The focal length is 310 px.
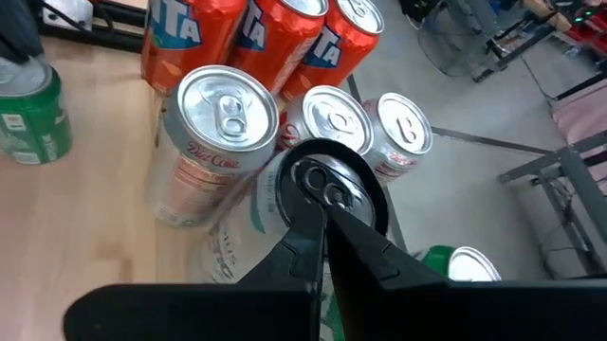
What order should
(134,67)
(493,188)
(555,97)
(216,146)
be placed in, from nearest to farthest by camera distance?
(216,146)
(134,67)
(493,188)
(555,97)

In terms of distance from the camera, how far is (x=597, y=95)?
128.33 inches

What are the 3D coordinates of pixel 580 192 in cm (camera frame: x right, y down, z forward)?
(194.8, 17.8, 212.5)

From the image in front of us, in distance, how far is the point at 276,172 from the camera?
125 millimetres

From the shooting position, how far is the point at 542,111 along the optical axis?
3.59 m

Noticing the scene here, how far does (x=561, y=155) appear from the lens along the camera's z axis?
7.175ft

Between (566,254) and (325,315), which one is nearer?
(325,315)

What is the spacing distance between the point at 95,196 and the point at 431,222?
5.997ft

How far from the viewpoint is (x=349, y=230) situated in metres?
0.08

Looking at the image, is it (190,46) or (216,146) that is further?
(190,46)

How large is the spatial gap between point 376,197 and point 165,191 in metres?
0.13

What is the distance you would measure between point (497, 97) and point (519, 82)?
2.609ft

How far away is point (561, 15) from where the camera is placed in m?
2.42

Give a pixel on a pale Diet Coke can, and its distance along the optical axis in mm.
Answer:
[213,142], 149 mm

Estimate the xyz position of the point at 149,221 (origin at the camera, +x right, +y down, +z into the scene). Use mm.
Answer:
(-180, 64, 363)

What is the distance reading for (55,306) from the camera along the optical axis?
29.1cm

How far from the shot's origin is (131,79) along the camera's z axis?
0.43 meters

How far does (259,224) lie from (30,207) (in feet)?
1.05
